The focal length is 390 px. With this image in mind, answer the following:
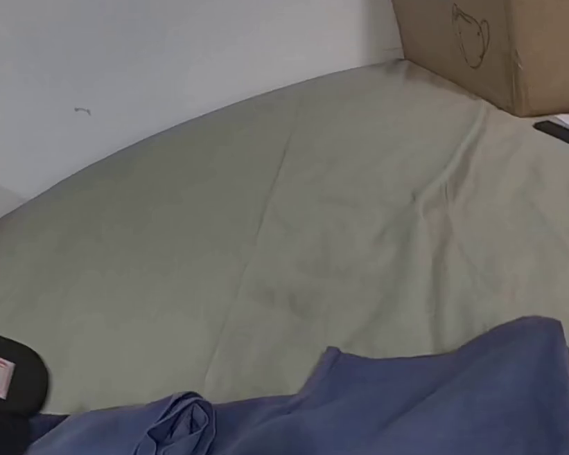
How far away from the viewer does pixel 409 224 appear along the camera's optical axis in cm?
38.1

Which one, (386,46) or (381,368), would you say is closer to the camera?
(381,368)

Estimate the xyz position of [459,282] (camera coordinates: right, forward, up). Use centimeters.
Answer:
(14.2, 30.0, -4.0)

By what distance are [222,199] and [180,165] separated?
25.2cm

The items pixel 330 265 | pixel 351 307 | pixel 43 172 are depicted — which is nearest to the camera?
pixel 351 307

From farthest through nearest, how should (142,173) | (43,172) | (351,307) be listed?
(43,172)
(142,173)
(351,307)

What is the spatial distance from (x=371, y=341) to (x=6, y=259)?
829 mm

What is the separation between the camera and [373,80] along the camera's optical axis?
0.903 m

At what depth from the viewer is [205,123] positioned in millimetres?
987

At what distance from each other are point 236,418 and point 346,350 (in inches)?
3.70

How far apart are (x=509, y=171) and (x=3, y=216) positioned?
4.675ft

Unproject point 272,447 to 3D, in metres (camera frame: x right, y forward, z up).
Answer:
(-0.008, 0.208, -0.130)

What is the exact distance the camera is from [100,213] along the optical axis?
2.315ft

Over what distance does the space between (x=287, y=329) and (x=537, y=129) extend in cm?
47.9

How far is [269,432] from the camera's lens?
217 millimetres

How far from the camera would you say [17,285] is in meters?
0.588

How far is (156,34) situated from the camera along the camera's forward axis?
100.0 centimetres

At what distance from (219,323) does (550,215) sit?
1.114 ft

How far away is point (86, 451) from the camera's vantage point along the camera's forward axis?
0.241 m

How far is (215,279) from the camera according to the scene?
0.401m

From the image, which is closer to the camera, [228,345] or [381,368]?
[381,368]

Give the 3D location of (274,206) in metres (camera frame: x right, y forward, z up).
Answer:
(-0.012, 0.492, 0.026)

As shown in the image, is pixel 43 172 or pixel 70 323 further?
pixel 43 172
